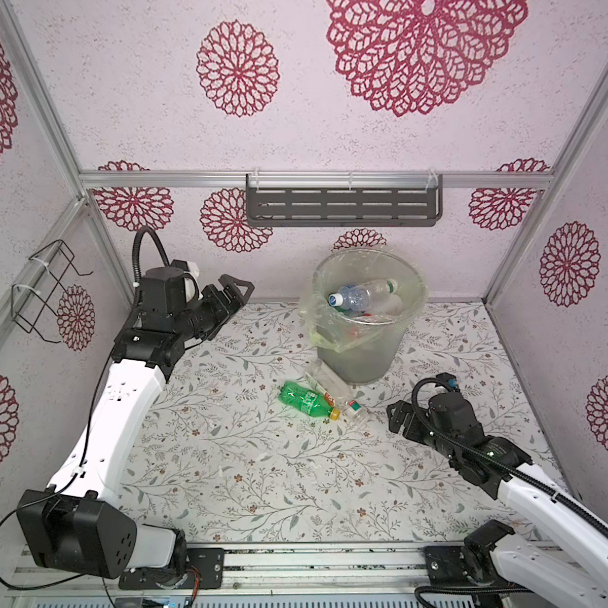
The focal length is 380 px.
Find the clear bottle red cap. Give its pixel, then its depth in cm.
(387, 306), 93.7 cm
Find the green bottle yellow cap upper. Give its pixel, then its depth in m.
(313, 403), 0.931 m
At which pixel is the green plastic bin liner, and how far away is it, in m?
(330, 327), 0.858 m
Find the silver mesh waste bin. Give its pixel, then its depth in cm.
(367, 348), 95.6 cm
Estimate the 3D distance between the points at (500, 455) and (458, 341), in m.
0.617
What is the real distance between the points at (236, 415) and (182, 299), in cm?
47.1
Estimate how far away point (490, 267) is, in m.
1.193
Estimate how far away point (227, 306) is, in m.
0.654
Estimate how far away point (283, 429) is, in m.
0.952
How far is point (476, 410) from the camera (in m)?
0.987
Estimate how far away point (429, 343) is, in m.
1.132
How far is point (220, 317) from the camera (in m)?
0.666
